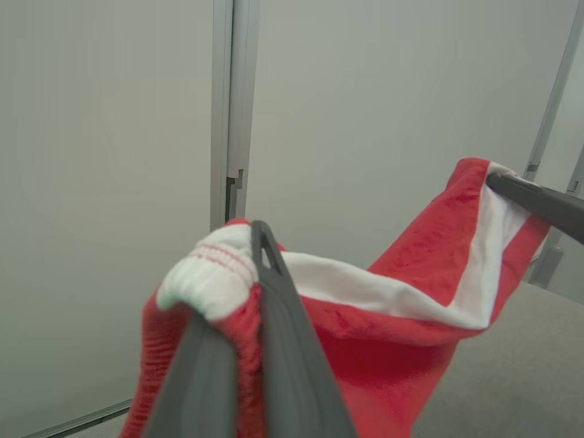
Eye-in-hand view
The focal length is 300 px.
depth at the surface at <222, 212> (cm): 49.9
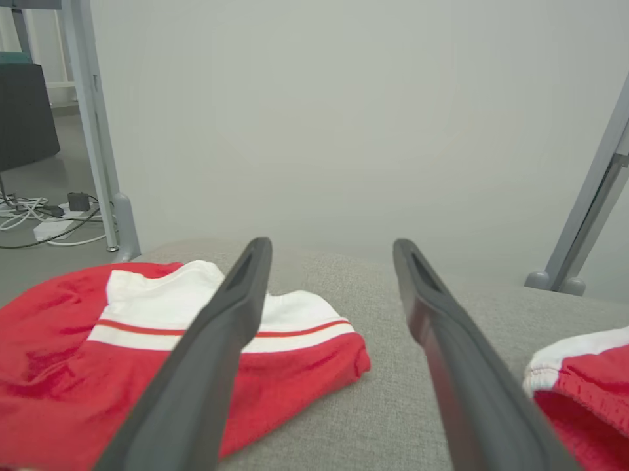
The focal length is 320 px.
depth at the surface at <318, 416> (cm): 20.1
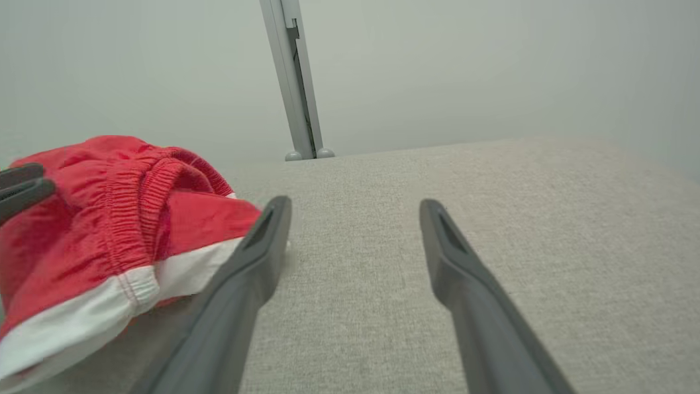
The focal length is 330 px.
depth at the surface at <481, 239> (cm): 24.1
